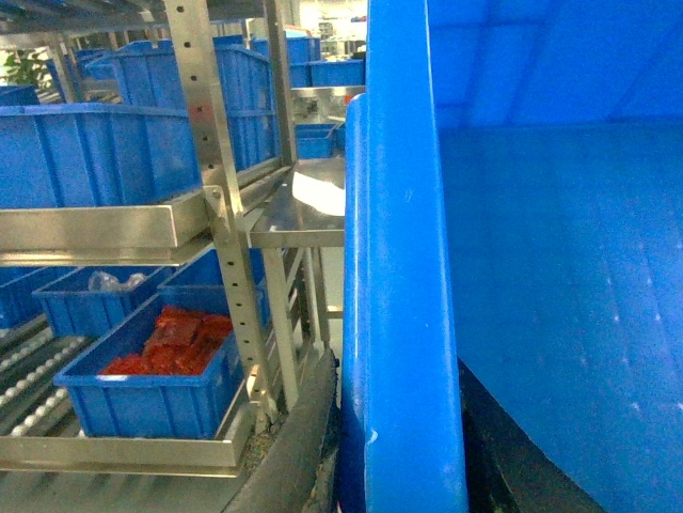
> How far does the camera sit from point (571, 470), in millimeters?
Roughly 201 millimeters.
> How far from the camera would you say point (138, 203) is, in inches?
29.4 inches or so.
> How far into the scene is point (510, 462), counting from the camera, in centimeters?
About 6.8 centimeters.
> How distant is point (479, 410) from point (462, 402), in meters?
That's roughly 0.004 meters.
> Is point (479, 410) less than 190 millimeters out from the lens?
Yes.
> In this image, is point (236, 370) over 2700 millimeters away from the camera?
No.
